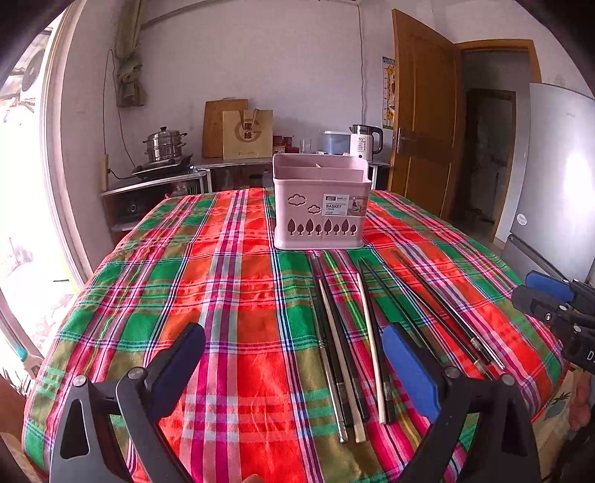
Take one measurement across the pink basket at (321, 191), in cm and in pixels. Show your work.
True span: about 13.8 cm
Edge pixels: (275, 202), (367, 200)
Span in pixels = sqrt((367 - 275)^2 + (202 - 200)^2) = 92 px
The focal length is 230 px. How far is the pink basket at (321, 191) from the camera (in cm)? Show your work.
Depth = focal length * true span / span in pixels = 230 * 13.8 / 92 = 34.5 cm
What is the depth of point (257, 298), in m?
0.258
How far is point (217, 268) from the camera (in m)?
0.301
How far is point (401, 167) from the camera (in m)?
1.317
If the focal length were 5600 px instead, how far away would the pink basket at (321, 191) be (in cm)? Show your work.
Depth = focal length * true span / span in pixels = 5600 * 13.8 / 92 = 840.0 cm
